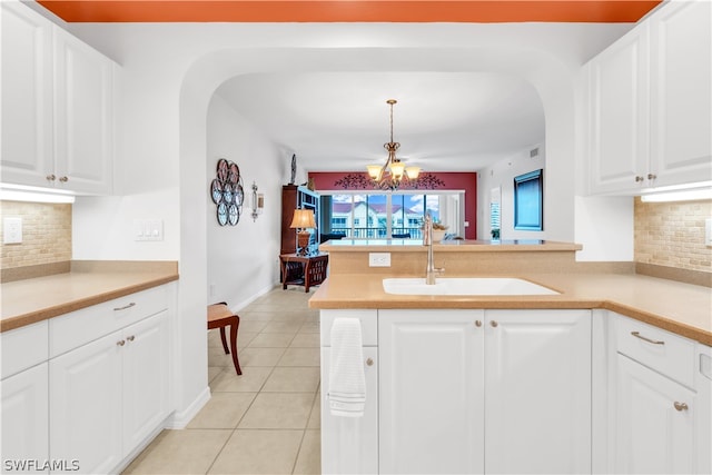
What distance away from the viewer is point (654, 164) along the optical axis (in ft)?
4.94

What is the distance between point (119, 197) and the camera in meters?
1.99

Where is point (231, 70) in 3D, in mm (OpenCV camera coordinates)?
(-757, -1018, 2219)

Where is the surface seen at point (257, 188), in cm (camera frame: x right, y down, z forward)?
(-136, -68, 504)

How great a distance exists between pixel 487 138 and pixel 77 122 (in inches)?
208

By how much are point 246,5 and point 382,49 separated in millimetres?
728

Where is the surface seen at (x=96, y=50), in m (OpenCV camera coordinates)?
(-1.31, -0.94, 1.83)

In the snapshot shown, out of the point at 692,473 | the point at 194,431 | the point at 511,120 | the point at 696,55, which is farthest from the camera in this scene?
the point at 511,120

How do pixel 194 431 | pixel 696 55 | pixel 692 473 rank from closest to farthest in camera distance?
pixel 692 473 < pixel 696 55 < pixel 194 431

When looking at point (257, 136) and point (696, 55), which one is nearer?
point (696, 55)

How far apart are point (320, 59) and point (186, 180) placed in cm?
104

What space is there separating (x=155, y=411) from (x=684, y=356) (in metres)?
2.15

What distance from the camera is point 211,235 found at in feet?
12.0

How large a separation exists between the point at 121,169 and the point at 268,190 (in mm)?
3614

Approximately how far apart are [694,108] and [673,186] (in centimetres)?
30

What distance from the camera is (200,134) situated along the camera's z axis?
2.21 m

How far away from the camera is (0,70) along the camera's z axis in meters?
1.38

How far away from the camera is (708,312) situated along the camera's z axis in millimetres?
1182

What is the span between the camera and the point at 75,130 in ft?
5.58

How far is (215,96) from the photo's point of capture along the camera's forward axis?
3717 mm

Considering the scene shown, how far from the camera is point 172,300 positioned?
1.94 metres

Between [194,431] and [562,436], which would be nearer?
[562,436]

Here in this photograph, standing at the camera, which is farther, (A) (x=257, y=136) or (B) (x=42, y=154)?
(A) (x=257, y=136)
